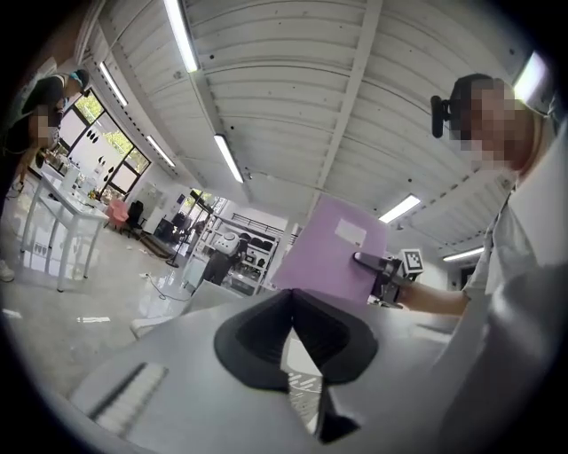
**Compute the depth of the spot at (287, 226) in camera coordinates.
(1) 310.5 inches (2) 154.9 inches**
(2)

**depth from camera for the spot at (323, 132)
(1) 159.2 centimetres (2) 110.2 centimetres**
(1)

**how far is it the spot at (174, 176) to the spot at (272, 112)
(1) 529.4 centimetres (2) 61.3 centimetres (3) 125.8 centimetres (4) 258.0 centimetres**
(1)

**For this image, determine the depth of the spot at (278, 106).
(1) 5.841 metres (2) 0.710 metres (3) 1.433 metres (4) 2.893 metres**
(3)

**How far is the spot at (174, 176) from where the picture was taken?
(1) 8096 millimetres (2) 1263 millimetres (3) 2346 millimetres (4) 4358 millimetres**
(4)

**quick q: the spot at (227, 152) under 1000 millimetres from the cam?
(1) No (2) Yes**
(1)

